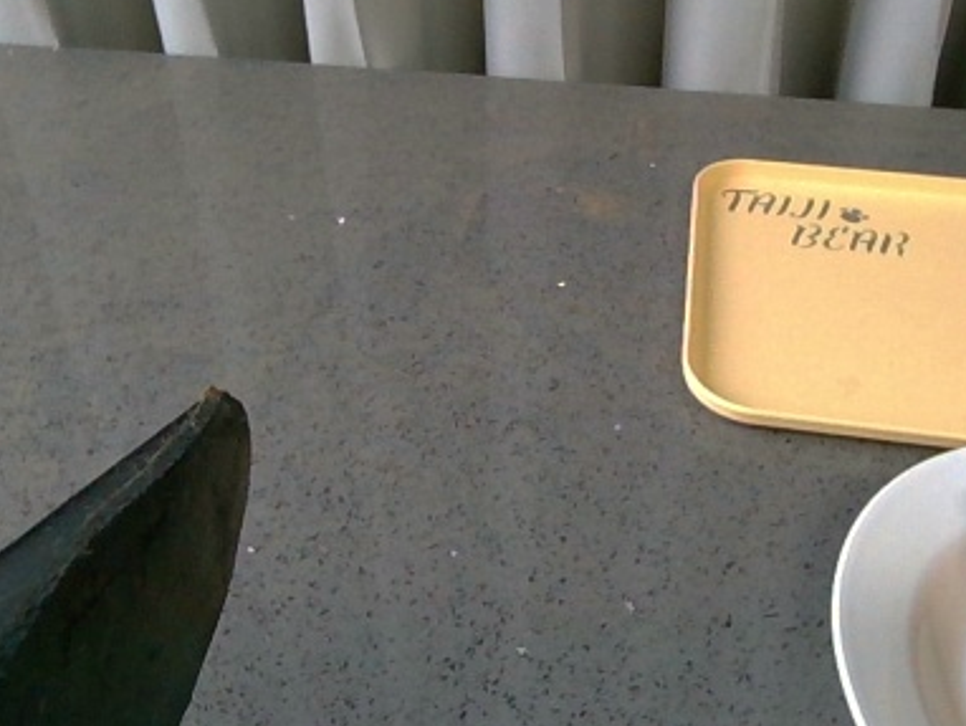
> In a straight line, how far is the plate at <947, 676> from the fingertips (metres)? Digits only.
0.297
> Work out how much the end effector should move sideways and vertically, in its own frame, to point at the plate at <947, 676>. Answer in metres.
right by 0.123, down by 0.233
